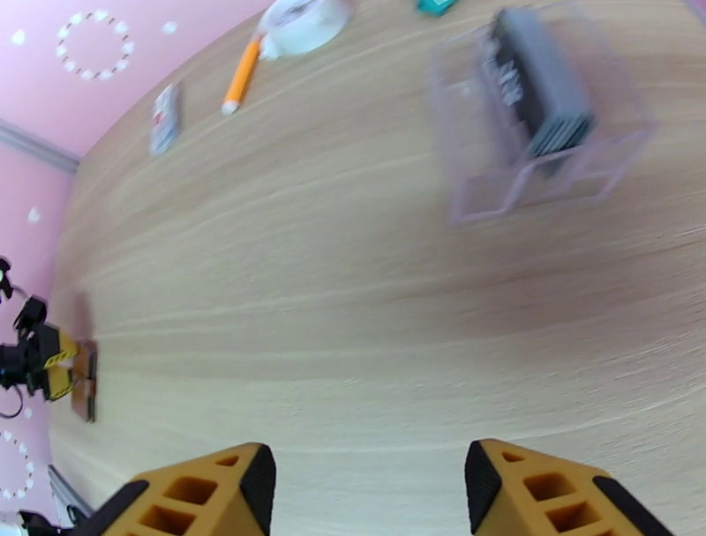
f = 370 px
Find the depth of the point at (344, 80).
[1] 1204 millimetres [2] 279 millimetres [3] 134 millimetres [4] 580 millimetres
2

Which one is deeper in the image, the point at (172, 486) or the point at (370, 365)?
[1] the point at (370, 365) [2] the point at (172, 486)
1

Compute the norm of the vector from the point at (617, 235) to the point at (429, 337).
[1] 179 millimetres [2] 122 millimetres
2

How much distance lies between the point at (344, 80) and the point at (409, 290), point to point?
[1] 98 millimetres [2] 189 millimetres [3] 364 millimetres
2

